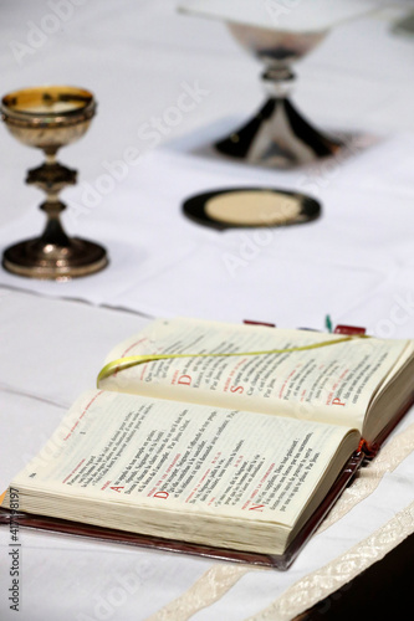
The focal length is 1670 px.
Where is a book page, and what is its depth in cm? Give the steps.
Position in the image: (179, 461)
Endpoints: (32, 461), (348, 456)
Size in pixels = √((348 - 32)² + (461 - 456)²) = 316 px
Actual size ≈ 20.1 cm
Depth = focal length · actual size / size in pixels = 1670 · 20.1 / 316 = 106.2 cm
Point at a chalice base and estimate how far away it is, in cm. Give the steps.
Position in the image: (277, 138)
Endpoints: (219, 140), (341, 143)
Size in pixels = √((341 - 219)² + (143 - 140)²) = 122 px
Actual size ≈ 12.7 cm
Depth = focal length · actual size / size in pixels = 1670 · 12.7 / 122 = 173.8 cm
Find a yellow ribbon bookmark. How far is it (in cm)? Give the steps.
Position in the image: (167, 357)
Endpoints: (102, 369), (368, 337)
Size in pixels = √((368 - 102)² + (369 - 337)²) = 268 px
Actual size ≈ 18.5 cm
Depth = focal length · actual size / size in pixels = 1670 · 18.5 / 268 = 115.3 cm
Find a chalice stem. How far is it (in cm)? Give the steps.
Position in the image: (54, 225)
Endpoints: (51, 201), (56, 245)
Size in pixels = √((56 - 51)² + (245 - 201)²) = 44 px
Actual size ≈ 3.7 cm
Depth = focal length · actual size / size in pixels = 1670 · 3.7 / 44 = 140.4 cm
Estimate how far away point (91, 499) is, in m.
1.03
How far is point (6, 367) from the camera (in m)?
1.24
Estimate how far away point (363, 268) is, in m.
1.44
